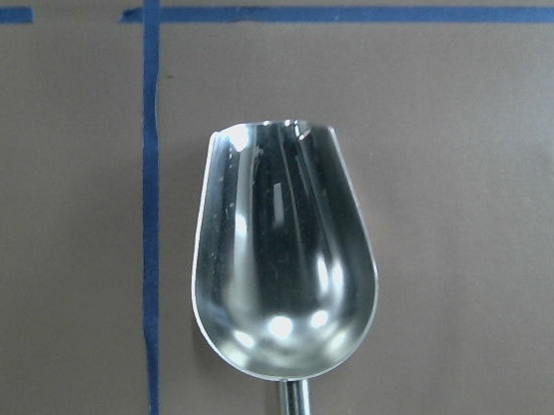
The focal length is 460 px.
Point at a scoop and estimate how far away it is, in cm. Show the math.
Position in the image: (285, 268)
Opposite edges: (192, 299), (376, 299)
Apparent span = 376 - 192 = 184 px
Physical span ~ 11.0 cm
Depth = focal length * physical span / apparent span = 460 * 11.0 / 184 = 27.5 cm
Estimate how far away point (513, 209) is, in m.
0.289
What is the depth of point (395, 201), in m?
0.287
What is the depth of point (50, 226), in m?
0.283
